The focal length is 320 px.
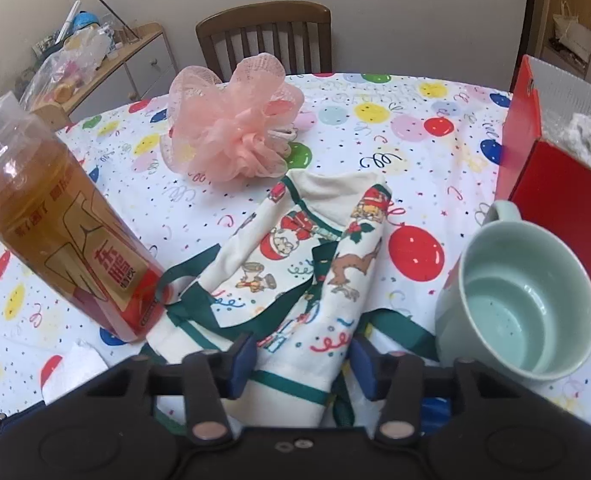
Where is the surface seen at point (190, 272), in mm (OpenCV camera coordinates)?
(-76, 23, 221)

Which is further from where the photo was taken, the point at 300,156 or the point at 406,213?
the point at 300,156

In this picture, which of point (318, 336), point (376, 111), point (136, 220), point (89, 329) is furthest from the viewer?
point (376, 111)

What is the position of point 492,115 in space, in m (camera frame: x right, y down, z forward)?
(0.251, -0.166, 0.331)

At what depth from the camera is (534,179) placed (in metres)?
0.150

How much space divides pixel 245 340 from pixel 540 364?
168 mm

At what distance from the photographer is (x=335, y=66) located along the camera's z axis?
1003 mm

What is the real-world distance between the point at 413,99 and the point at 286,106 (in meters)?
0.186

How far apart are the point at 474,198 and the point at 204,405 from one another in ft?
0.882

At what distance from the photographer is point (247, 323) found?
17.6 cm

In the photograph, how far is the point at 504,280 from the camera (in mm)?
167

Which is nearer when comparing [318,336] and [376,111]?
[318,336]

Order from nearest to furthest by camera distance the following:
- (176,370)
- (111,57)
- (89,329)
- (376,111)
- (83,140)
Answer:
(176,370) → (89,329) → (376,111) → (83,140) → (111,57)

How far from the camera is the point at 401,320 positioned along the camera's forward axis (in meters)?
0.186

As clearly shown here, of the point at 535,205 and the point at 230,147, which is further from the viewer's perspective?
the point at 230,147

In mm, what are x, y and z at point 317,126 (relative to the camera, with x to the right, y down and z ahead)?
(24, -127, 338)

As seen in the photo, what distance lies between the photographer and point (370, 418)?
15.6cm

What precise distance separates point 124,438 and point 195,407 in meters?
0.020

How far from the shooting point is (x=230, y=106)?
0.820ft

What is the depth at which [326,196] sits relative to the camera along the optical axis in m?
0.239

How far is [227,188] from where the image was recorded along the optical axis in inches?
11.59

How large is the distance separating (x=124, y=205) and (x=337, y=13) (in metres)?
0.941

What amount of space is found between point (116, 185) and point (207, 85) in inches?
7.02
